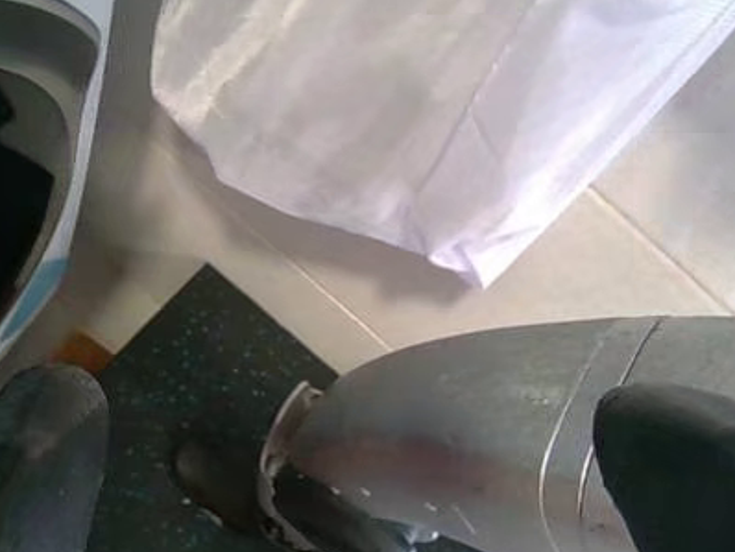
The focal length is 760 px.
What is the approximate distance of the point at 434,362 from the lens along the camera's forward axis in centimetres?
29.8

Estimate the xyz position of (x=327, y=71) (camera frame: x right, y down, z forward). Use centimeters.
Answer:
(-2.2, -10.8, 40.9)

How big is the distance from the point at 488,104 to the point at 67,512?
32.5cm

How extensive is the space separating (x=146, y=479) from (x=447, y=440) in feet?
1.790

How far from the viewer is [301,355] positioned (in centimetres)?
85.6

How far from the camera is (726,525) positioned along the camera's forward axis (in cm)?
7.8

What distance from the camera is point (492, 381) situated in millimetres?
262

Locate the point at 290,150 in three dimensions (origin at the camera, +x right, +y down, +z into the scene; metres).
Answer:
(-0.045, -0.072, 0.441)

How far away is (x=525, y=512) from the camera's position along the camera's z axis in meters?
0.234

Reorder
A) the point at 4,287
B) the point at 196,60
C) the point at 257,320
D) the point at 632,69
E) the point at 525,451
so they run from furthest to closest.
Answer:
the point at 257,320, the point at 4,287, the point at 196,60, the point at 632,69, the point at 525,451

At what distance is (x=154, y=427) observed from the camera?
758 millimetres

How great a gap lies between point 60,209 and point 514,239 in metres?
0.296

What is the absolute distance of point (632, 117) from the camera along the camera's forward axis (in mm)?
332

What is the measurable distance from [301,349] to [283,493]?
0.435 meters

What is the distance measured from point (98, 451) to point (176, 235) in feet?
2.502

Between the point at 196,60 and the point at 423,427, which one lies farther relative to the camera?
the point at 196,60

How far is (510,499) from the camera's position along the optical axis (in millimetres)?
238

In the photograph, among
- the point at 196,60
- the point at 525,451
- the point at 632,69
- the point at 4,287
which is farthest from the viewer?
the point at 4,287

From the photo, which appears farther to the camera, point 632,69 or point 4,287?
point 4,287

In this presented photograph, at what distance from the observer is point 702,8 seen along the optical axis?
0.286 meters

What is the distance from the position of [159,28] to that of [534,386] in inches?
12.91

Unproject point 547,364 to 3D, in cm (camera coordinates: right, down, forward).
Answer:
(5.7, 2.9, 24.6)

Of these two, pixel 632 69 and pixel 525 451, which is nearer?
pixel 525 451
